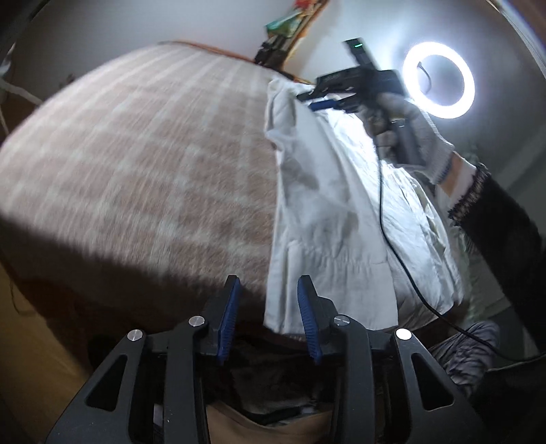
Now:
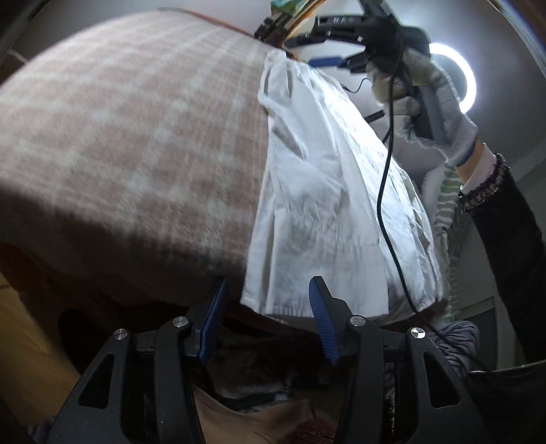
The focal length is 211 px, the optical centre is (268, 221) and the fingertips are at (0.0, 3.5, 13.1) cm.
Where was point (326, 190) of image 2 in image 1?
[334, 216]
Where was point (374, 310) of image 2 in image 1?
[385, 324]
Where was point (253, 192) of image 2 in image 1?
[268, 228]
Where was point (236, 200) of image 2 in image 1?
[253, 237]
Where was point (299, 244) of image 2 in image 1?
[311, 270]
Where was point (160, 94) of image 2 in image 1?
[174, 139]
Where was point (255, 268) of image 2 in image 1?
[273, 295]
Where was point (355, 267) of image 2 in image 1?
[365, 285]
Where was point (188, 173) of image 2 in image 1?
[209, 216]
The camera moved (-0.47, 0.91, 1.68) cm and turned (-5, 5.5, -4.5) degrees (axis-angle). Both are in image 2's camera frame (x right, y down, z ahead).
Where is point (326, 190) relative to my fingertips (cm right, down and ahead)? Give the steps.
Match in image 1: (334, 216)
Lens distortion: too large to triangulate
Depth ≈ 17.3 cm
Right of the camera ≈ 5.0 cm
Down from the camera ≈ -2.7 cm
From the fingertips = (right, down, depth) - fingertips = (5.0, -2.7, 17.3) - (0.0, 3.5, 13.1) = (5.0, -6.2, 4.2) cm
Between the fingers? no
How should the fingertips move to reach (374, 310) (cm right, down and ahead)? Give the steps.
Match in image 1: (385, 324)
Lens distortion: too large to triangulate
Depth ≈ 13.2 cm
Right of the camera ≈ 8.0 cm
Down from the camera ≈ 6.7 cm
From the fingertips = (right, down, depth) - fingertips = (8.0, 6.7, 13.2) - (0.0, 3.5, 13.1) = (8.0, 3.2, 0.1) cm
Between the fingers? no
